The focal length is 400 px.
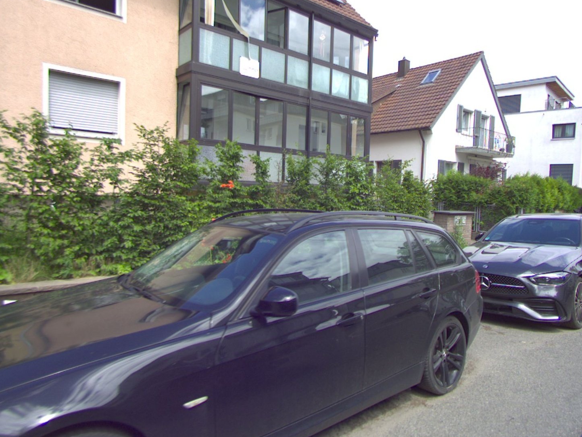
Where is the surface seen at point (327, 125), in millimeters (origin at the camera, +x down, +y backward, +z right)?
(-3364, -14929, 1383)

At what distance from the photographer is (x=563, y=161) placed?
27569 millimetres

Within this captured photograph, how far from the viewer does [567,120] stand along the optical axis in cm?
2743

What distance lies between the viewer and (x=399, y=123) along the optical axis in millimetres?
19729

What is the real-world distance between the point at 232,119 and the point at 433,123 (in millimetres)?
11395

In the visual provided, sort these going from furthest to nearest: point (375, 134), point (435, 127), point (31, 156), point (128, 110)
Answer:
point (375, 134)
point (435, 127)
point (128, 110)
point (31, 156)

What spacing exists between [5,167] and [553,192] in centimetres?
1656

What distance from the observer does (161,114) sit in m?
10.1

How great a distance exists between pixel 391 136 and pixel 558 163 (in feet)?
51.3

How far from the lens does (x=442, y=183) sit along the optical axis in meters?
15.7

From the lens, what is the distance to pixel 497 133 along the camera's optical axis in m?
22.4

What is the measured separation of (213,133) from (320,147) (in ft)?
14.5

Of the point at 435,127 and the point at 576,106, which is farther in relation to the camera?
the point at 576,106

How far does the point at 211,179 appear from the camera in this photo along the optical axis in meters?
6.61

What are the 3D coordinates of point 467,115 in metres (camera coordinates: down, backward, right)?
(-5.27, -21.03, 9.43)

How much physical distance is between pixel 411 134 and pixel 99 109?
14604 millimetres

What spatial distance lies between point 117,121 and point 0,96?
226 centimetres

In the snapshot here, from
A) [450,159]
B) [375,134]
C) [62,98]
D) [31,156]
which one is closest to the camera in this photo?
[31,156]

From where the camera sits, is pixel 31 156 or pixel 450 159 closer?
pixel 31 156

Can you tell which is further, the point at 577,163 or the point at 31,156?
the point at 577,163

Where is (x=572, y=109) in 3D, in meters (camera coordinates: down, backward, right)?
(-7.24, -27.07, 19.44)

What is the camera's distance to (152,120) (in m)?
9.94

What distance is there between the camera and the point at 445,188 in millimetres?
15878
